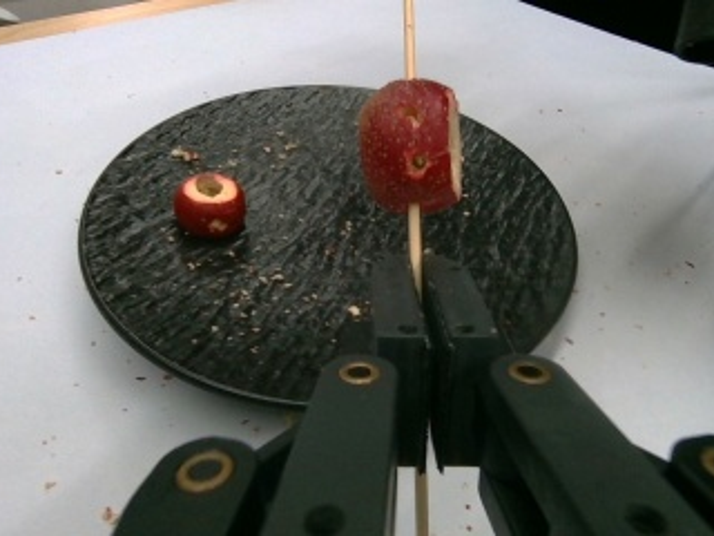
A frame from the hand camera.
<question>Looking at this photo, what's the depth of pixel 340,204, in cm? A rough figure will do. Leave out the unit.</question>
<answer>23</answer>
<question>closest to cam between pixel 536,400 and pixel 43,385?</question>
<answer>pixel 536,400</answer>
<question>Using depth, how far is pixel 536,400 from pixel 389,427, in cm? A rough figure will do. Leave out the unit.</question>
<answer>2</answer>
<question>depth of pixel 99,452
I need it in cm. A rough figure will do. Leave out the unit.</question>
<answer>15</answer>
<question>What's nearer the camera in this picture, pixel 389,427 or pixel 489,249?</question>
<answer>pixel 389,427</answer>
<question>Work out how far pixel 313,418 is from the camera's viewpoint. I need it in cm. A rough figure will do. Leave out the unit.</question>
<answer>6</answer>
